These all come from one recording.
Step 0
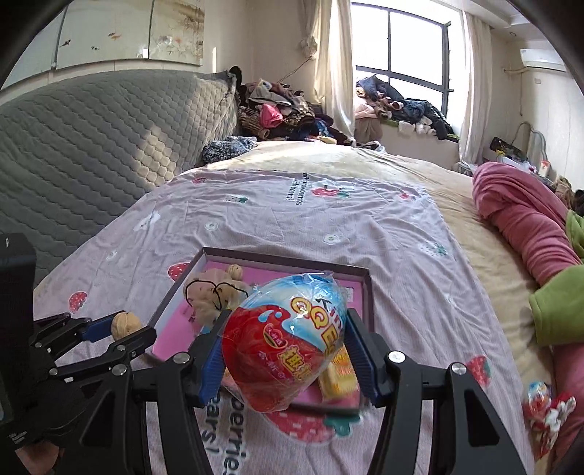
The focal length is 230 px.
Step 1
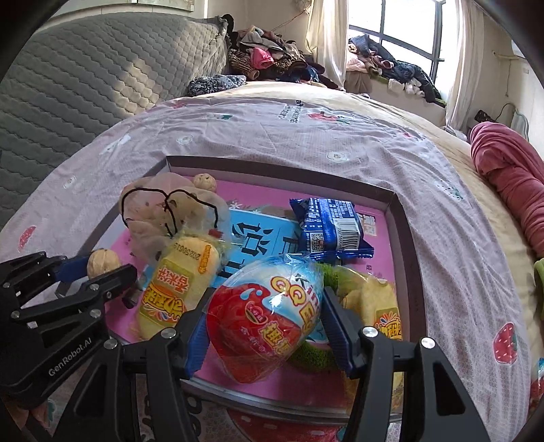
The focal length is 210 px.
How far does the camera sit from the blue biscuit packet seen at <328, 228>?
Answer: That's 6.8 in.
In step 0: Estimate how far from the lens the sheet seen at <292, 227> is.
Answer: I'd estimate 19.3 in.
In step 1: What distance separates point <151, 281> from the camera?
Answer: 4.8 in from the camera.
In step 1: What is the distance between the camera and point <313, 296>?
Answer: Looks like 3.9 in.
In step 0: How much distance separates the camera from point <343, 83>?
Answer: The camera is 70.4 in from point <343, 83>.
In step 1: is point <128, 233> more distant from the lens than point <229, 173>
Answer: nope
